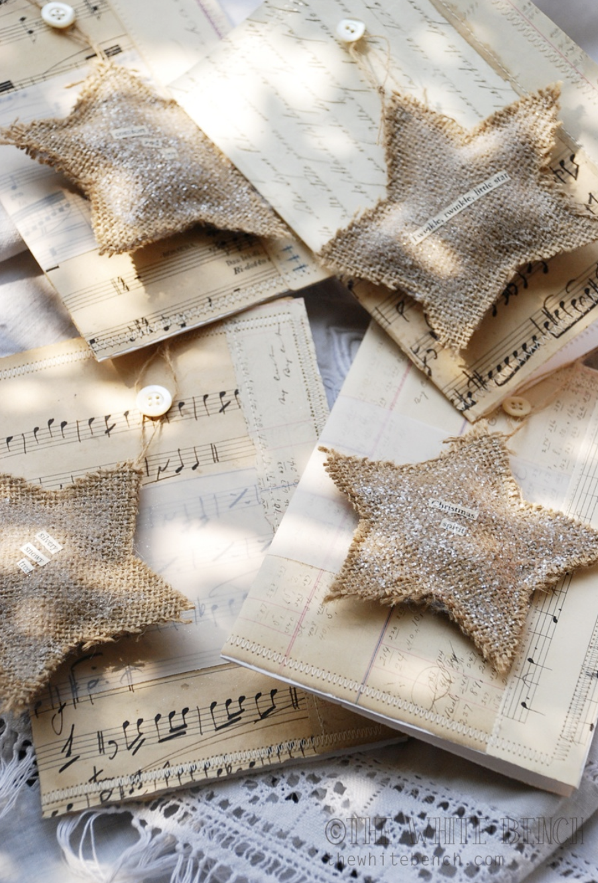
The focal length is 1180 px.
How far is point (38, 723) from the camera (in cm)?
40.2
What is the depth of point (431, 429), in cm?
42.1
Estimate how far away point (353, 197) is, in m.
0.435
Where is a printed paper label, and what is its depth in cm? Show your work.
Position in the image: (459, 206)
Opposite edges: (411, 240), (507, 172)
Span in the image = √((507 - 411)² + (240 - 172)²) = 118 px
Physical span ≈ 4.2 cm
Distance = focal length · physical span / span in the image = 1180 · 4.2 / 118 = 42.0 cm
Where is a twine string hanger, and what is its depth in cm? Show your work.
Position in the image: (138, 386)
Opposite edges: (140, 465), (165, 341)
Span in the image = √((165 - 140)² + (465 - 341)²) = 126 px
Physical span ≈ 4.7 cm
Distance = focal length · physical span / span in the image = 1180 · 4.7 / 126 = 44.0 cm
